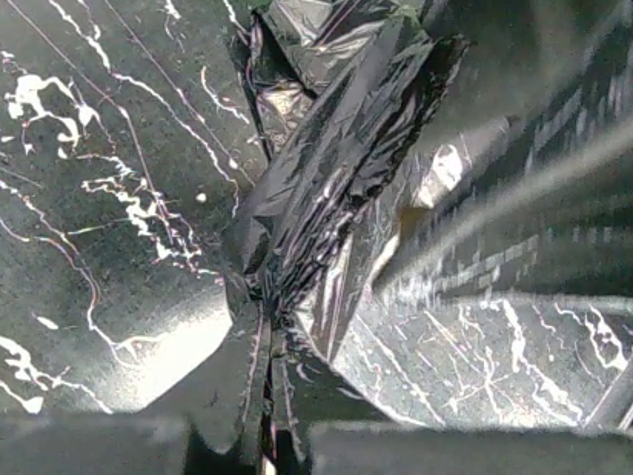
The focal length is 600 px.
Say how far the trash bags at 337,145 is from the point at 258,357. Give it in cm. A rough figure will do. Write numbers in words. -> five centimetres
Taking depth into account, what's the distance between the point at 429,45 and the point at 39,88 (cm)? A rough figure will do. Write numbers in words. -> twenty-four centimetres
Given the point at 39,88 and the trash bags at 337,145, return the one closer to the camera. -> the trash bags at 337,145
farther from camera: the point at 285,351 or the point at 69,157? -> the point at 69,157
